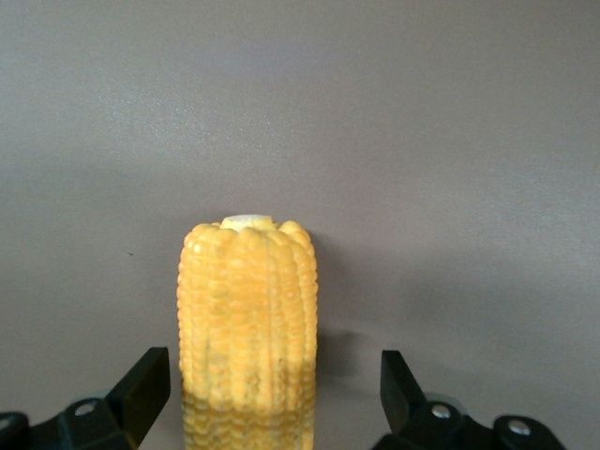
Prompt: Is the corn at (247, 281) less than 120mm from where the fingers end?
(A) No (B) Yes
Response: (B)

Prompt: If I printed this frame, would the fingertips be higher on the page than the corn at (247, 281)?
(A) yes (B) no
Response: (B)

